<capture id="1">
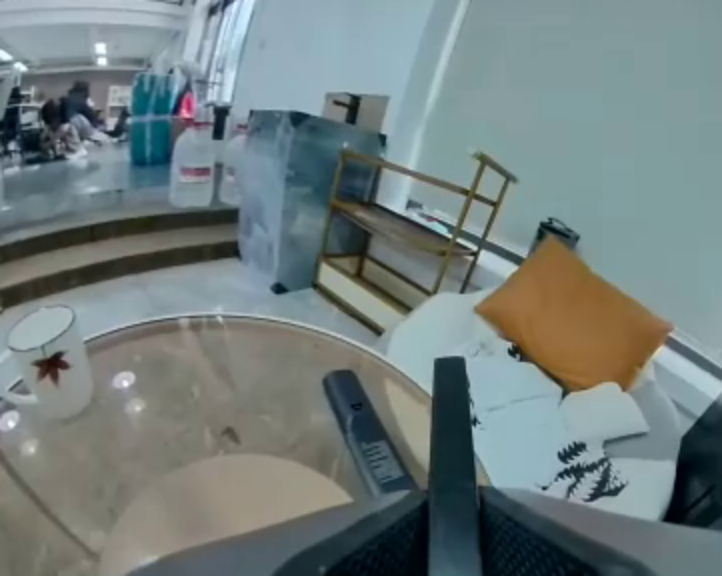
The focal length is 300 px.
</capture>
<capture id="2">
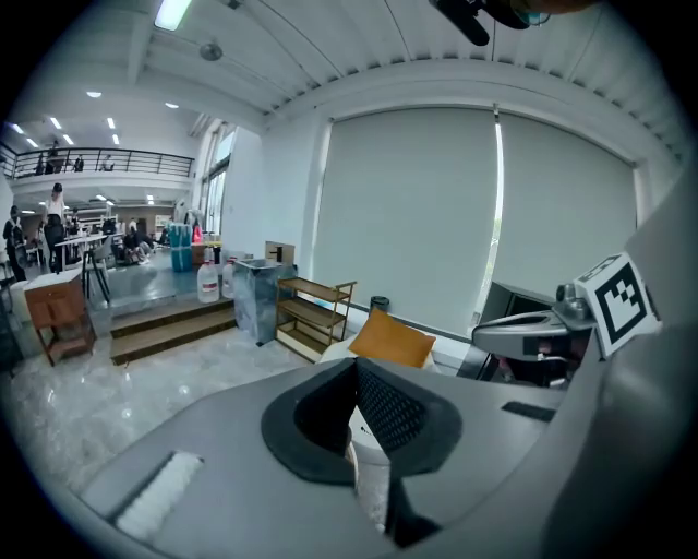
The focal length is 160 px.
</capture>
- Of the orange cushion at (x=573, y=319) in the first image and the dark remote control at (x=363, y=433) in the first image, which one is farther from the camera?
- Between the dark remote control at (x=363, y=433) in the first image and the orange cushion at (x=573, y=319) in the first image, the one lying at greater depth is the orange cushion.
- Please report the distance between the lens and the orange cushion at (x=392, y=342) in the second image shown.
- The orange cushion at (x=392, y=342) in the second image shown is at a depth of 44.4 inches.
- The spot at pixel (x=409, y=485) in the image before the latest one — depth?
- The range from the camera to the spot at pixel (x=409, y=485) in the image before the latest one is 9.4 inches.
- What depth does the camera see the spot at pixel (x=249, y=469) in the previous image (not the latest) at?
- The camera is separated from the spot at pixel (x=249, y=469) in the previous image (not the latest) by 19.0 inches.
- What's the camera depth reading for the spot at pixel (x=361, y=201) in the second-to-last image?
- From where the picture was taken, the spot at pixel (x=361, y=201) in the second-to-last image is about 60.4 inches away.
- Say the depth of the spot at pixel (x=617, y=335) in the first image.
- The camera sees the spot at pixel (x=617, y=335) in the first image at a depth of 26.3 inches.
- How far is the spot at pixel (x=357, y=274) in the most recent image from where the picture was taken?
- Seen from the camera, the spot at pixel (x=357, y=274) in the most recent image lies at a depth of 65.3 inches.
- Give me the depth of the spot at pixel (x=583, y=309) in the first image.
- The depth of the spot at pixel (x=583, y=309) in the first image is 29.5 inches.
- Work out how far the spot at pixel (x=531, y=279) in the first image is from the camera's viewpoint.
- In camera coordinates, the spot at pixel (x=531, y=279) in the first image has a depth of 34.5 inches.
